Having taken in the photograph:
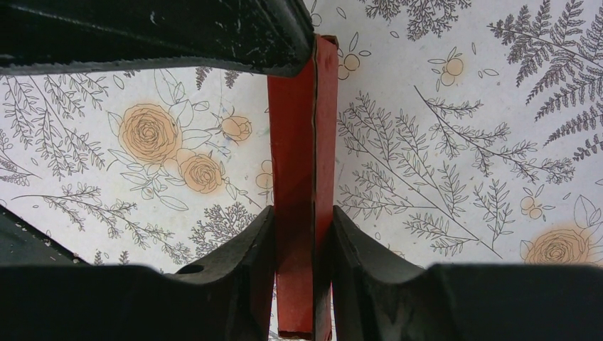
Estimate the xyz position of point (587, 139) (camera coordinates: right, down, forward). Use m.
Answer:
(0.177, -0.022, 0.191)

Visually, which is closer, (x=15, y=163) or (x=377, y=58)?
(x=377, y=58)

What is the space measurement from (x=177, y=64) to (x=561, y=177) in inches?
9.27

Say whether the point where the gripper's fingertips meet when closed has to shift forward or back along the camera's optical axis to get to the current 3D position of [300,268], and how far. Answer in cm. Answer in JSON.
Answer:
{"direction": "back", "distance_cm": 2.3}

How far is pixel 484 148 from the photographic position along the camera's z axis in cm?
19.4

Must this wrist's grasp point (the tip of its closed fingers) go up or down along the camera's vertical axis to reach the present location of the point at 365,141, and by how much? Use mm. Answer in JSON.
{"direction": "up", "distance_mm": 39}

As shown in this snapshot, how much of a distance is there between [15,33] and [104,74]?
14.6 centimetres

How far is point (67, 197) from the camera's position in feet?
0.695

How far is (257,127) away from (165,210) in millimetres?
88

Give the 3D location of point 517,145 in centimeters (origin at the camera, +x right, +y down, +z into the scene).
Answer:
(13.5, -1.8, 19.3)

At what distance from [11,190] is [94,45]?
0.217m

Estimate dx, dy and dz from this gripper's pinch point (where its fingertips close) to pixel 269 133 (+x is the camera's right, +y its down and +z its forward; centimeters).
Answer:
(-2.1, -4.4, 4.6)

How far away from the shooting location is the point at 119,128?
0.645 feet

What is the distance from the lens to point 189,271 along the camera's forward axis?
72mm

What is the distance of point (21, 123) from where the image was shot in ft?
0.648

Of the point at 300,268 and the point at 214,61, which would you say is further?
the point at 300,268

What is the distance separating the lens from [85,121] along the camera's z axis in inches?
7.71

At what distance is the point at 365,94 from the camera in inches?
7.34

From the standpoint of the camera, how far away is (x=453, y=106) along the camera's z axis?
18.7 centimetres

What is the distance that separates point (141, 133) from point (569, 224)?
29.3 centimetres

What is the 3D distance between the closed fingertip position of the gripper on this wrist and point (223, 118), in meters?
0.085

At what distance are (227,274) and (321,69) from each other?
0.227 feet

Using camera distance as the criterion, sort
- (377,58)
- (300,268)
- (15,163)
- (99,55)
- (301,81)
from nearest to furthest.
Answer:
(99,55), (301,81), (300,268), (377,58), (15,163)

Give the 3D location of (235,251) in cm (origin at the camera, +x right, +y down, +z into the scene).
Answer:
(-2.0, 2.2, 8.8)

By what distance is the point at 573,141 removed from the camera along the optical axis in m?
0.191

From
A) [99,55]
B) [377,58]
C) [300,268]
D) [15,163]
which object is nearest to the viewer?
[99,55]

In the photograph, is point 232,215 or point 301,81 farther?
point 232,215
